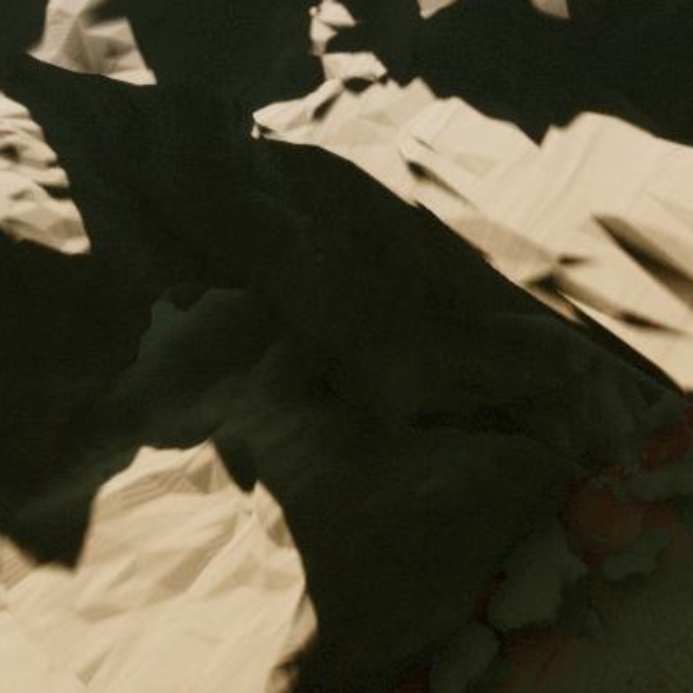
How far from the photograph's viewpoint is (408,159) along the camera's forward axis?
36.7ft

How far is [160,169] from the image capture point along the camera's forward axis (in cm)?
1764

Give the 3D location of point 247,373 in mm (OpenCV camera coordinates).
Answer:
(-2719, 692, 16577)

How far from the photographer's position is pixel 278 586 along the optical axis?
43.6 ft

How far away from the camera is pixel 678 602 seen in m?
19.3

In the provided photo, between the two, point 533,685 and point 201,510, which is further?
point 533,685

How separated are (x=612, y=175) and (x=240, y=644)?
11615 millimetres

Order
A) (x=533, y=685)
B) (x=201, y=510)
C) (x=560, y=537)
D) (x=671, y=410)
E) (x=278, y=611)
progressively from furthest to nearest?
(x=671, y=410)
(x=560, y=537)
(x=533, y=685)
(x=201, y=510)
(x=278, y=611)

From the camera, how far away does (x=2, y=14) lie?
58.6ft

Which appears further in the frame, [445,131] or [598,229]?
[445,131]

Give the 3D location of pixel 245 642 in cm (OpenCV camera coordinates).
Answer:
(-198, 604, 1255)

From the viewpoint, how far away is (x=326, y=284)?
1665 centimetres

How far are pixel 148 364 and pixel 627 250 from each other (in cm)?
1312

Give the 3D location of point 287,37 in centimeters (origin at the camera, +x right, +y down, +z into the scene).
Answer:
(-156, -848, 1498)

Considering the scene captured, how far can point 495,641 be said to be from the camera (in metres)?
16.7

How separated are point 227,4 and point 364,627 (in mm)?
17302

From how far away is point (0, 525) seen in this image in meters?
13.3

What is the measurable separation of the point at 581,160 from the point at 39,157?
14461mm

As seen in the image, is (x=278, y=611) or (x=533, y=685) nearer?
(x=278, y=611)

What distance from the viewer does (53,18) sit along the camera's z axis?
17241mm

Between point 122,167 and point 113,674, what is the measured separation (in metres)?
14.1

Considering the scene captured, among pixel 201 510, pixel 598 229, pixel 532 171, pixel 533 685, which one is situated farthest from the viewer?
pixel 533 685

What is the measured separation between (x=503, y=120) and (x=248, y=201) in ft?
31.5
